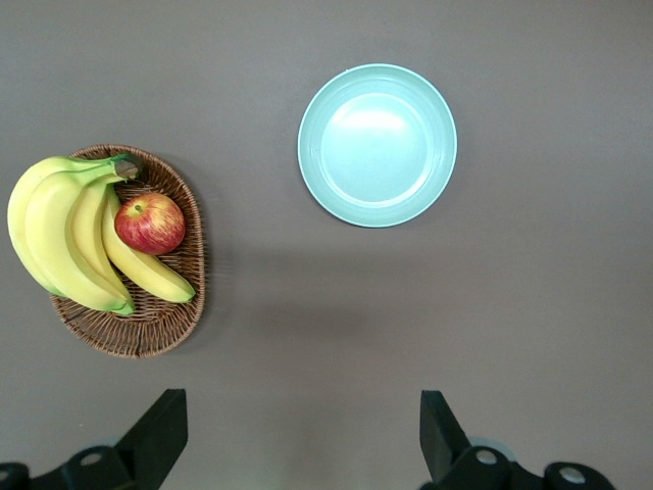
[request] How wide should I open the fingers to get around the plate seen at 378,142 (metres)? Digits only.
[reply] 0.197
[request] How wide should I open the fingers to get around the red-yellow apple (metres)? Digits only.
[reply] 0.078
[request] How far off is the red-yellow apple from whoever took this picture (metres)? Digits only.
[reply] 0.457
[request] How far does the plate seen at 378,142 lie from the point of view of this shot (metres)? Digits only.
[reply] 0.505
